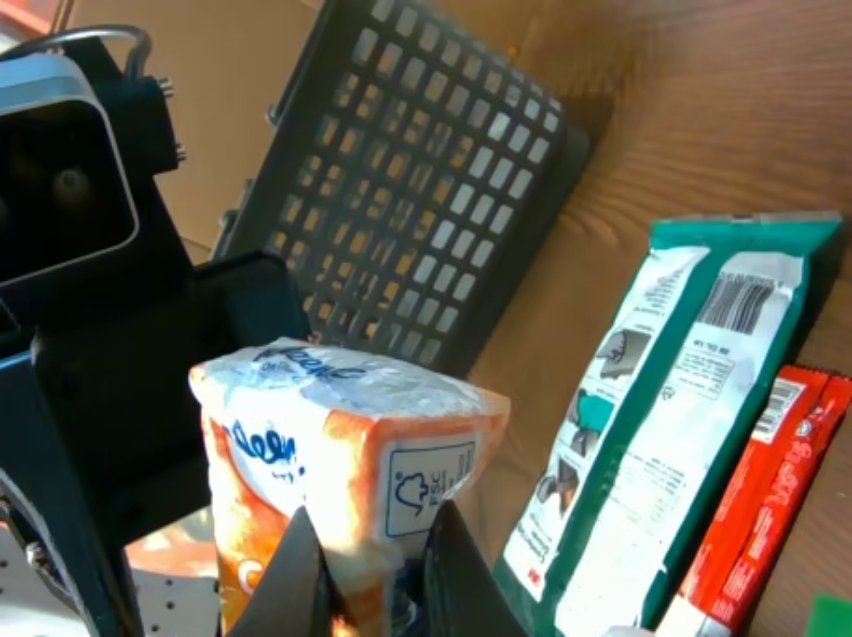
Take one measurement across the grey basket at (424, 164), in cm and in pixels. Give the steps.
Physical size: about 27.6 cm
Opposite edges: (271, 114), (529, 260)
Size in pixels = sqrt((529 - 271)^2 + (260 - 114)^2) = 296 px
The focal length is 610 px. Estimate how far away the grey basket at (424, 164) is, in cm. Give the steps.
Depth = focal length * physical size / size in pixels = 610 * 27.6 / 296 = 56.9 cm
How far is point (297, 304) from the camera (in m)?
0.165
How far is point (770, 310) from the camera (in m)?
0.301
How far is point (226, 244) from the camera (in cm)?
51.5
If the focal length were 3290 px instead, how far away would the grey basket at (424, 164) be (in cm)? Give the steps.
Depth = focal length * physical size / size in pixels = 3290 * 27.6 / 296 = 306.8 cm
